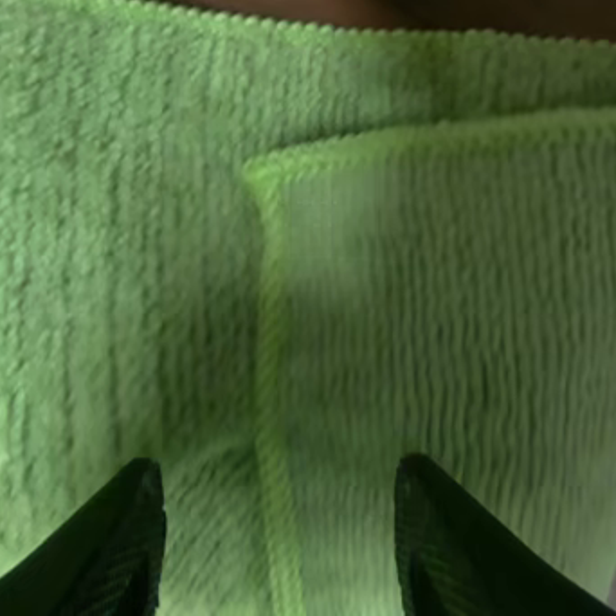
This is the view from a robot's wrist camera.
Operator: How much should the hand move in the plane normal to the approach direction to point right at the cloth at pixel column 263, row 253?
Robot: left by 0.2 cm / up by 3.3 cm
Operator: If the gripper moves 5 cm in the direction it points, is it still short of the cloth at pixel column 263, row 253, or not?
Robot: no
